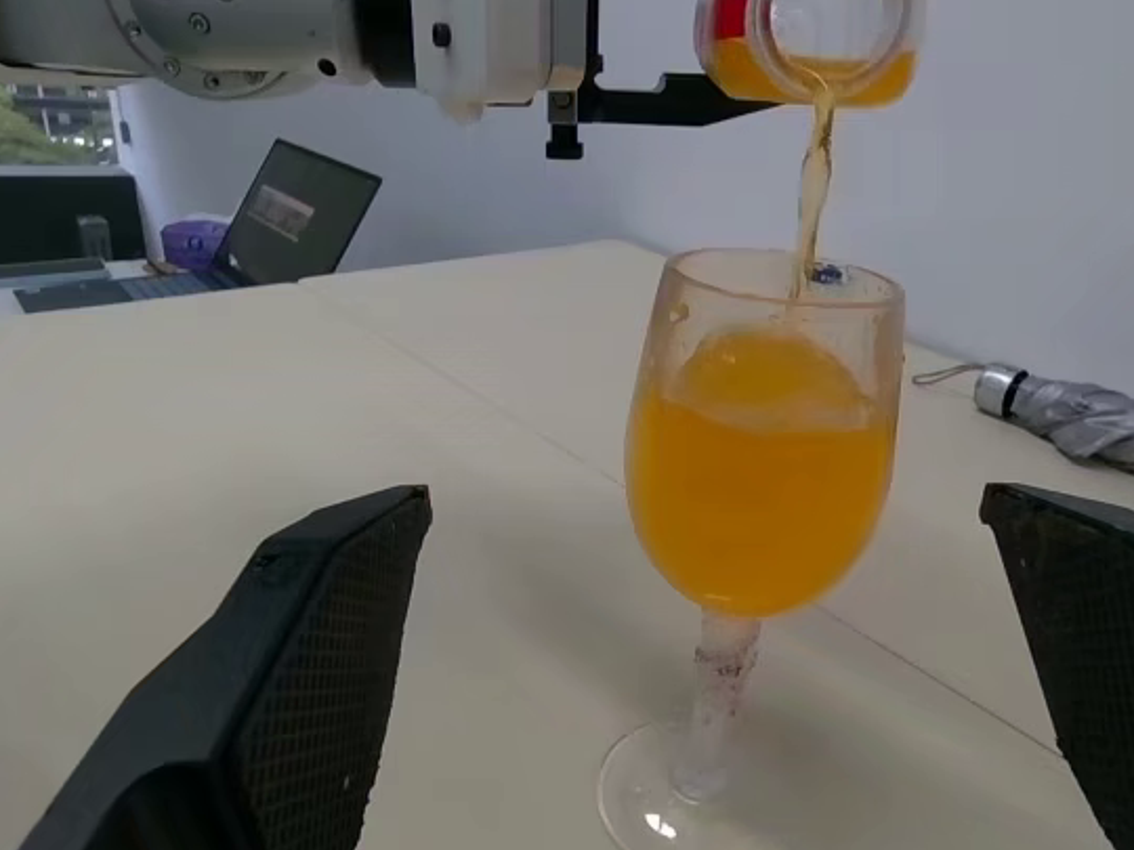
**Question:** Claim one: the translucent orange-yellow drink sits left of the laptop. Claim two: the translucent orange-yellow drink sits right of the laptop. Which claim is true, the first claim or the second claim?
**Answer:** the second claim

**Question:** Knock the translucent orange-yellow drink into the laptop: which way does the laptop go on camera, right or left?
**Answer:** left

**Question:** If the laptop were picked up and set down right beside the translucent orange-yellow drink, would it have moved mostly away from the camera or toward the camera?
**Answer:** toward the camera

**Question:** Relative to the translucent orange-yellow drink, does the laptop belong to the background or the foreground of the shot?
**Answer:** the background

